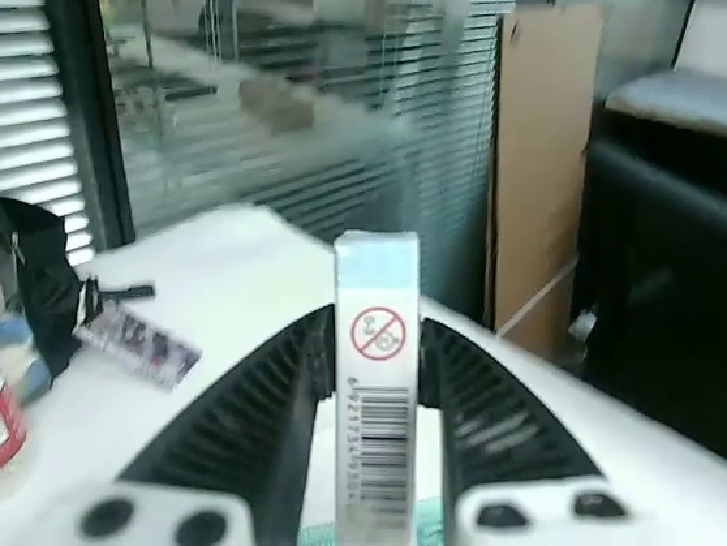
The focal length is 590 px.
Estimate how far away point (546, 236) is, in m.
1.579
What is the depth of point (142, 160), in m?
0.744
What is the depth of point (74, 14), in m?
0.607
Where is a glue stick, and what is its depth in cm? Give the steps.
Position in the image: (375, 443)
Opposite edges: (336, 388), (417, 388)
Size in pixels = 417 - 336 = 81 px
Real size ≈ 1.8 cm
Depth = focal length * real size / size in pixels = 590 * 1.8 / 81 = 13.1 cm
